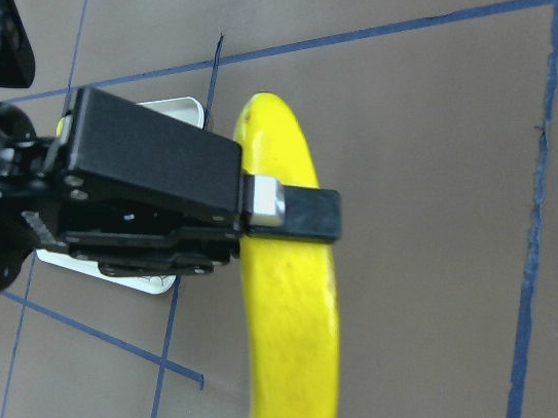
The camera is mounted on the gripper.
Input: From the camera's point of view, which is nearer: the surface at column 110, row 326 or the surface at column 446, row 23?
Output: surface at column 446, row 23
